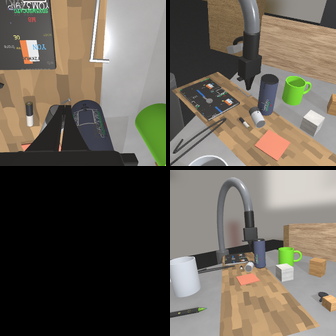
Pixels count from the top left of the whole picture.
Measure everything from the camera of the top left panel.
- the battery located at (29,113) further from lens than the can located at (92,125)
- Yes
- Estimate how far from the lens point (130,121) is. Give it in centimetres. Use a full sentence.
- In camera coordinates, point (130,121) has a depth of 22.2 cm.
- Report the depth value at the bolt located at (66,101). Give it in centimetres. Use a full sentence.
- The range from the camera to the bolt located at (66,101) is 19.1 cm.
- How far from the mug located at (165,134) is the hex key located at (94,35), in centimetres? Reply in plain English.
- Straight-line distance, the hex key located at (94,35) to the mug located at (165,134): 15.6 cm.
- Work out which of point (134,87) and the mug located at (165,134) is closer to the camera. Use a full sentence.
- Depth-wise, of point (134,87) and the mug located at (165,134), the nearer is the mug located at (165,134).
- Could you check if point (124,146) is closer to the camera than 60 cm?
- Yes
